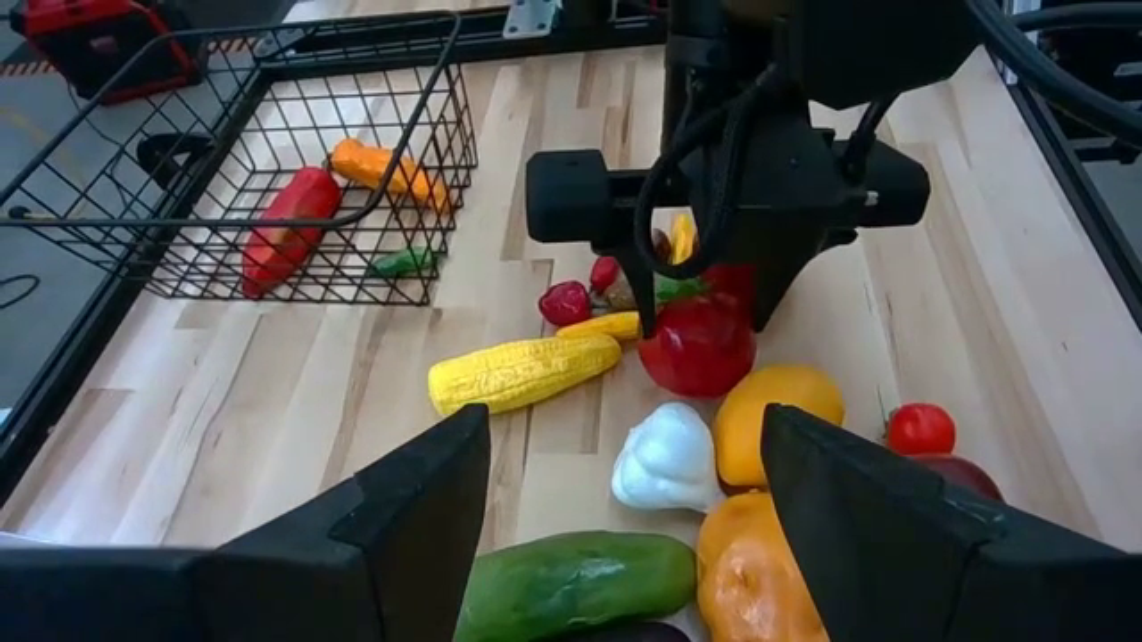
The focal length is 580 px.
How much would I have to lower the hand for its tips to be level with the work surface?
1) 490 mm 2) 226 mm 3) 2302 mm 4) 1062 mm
2)
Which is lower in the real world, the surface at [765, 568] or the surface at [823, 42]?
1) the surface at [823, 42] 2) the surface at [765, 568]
2)
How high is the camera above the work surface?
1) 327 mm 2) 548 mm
1)
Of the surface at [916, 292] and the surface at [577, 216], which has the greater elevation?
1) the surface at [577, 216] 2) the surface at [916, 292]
1)
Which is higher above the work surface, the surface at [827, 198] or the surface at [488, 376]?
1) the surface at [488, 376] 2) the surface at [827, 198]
2)
